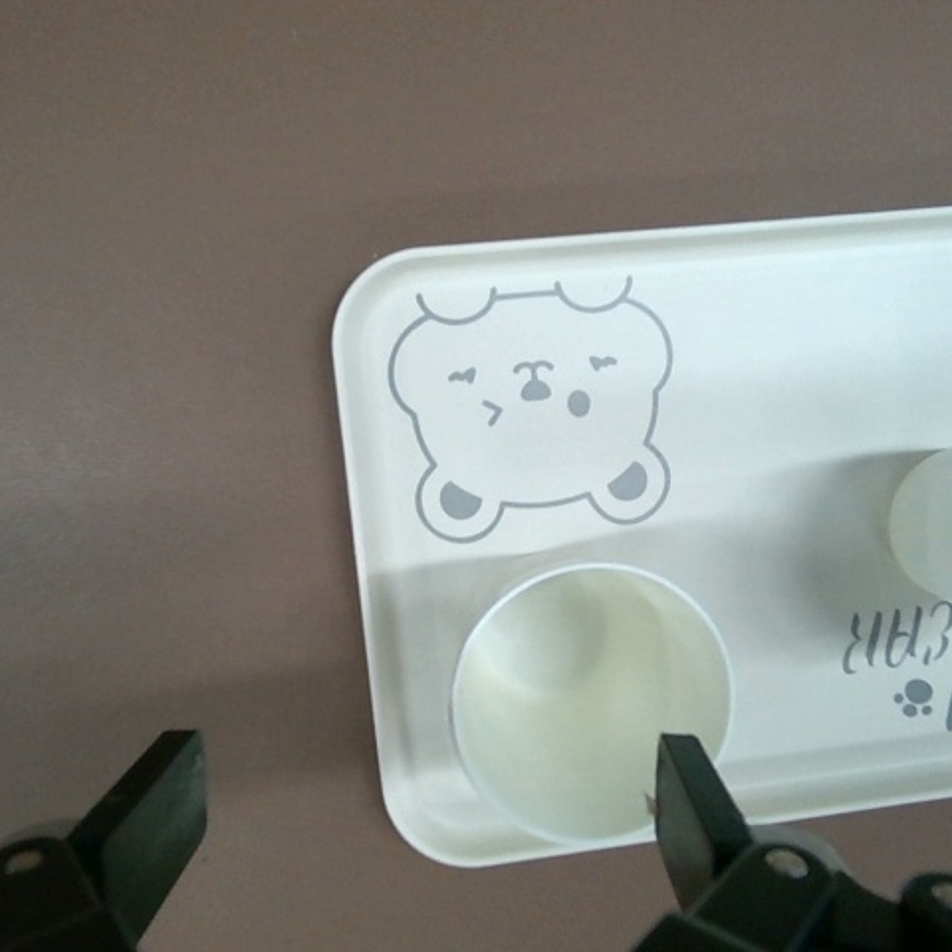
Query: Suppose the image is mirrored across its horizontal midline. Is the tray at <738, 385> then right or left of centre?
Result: right
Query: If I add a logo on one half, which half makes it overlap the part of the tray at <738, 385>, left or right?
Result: right
